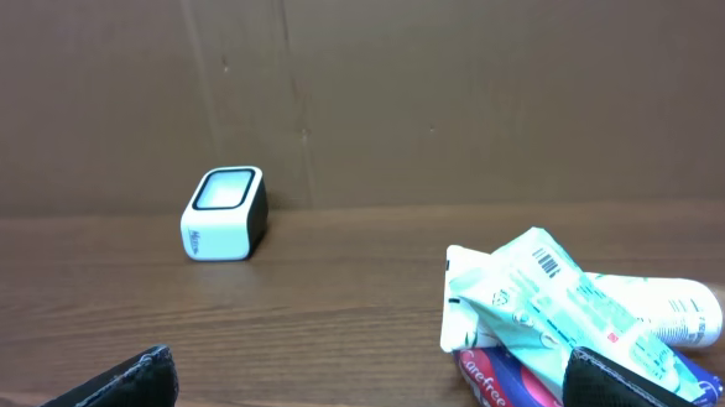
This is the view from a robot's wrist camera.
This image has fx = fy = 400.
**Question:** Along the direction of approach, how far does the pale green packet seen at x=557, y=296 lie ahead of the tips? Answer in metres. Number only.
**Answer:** 0.134

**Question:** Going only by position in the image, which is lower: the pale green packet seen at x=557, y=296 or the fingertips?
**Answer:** the fingertips

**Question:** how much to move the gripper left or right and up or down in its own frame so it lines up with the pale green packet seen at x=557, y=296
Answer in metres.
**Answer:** 0.116 to the right, 0.074 down

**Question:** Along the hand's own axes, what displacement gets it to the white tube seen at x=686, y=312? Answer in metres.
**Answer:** 0.216 to the right, 0.097 down, 0.150 forward

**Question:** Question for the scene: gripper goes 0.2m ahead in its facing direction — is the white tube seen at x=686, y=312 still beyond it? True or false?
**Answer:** false

